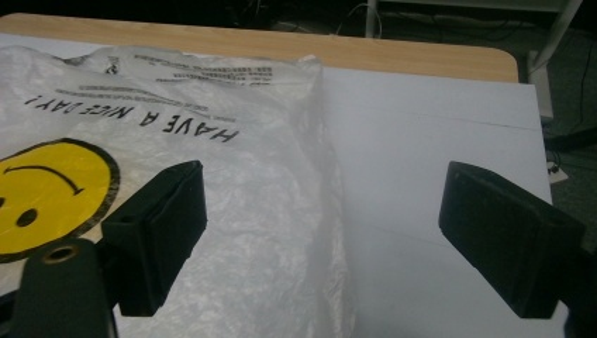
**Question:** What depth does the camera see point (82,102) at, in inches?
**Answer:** 10.1 inches

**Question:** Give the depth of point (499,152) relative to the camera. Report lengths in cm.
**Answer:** 19.0 centimetres

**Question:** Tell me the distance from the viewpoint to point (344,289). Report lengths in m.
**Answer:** 0.137 metres

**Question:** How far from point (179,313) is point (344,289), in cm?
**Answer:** 7.6 centimetres

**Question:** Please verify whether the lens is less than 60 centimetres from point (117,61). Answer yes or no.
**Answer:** Yes

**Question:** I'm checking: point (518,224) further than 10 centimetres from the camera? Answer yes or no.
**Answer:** No

